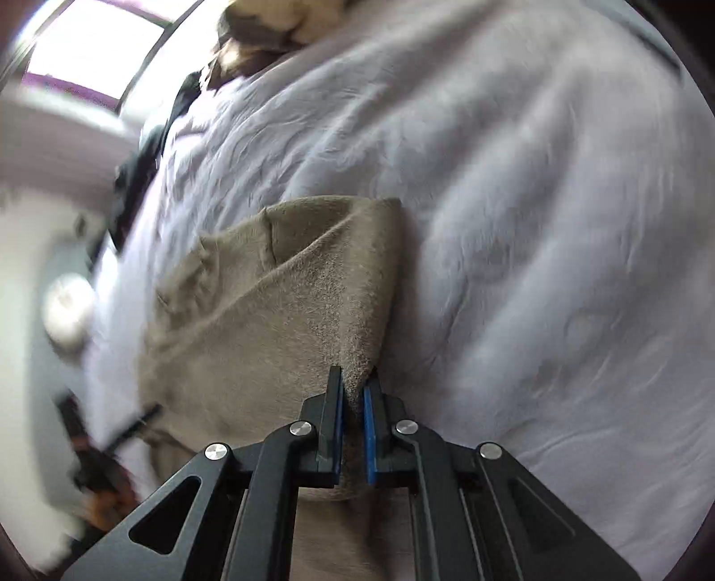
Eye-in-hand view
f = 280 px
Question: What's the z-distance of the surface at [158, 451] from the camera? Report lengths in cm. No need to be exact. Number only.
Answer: 26

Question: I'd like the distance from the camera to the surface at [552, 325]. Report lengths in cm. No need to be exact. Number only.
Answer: 10

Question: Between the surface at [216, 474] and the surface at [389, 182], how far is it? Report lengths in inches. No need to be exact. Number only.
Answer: 7

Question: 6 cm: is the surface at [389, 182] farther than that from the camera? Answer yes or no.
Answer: Yes

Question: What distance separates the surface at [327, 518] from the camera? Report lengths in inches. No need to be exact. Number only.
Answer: 5

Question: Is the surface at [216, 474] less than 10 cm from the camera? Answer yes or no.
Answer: Yes

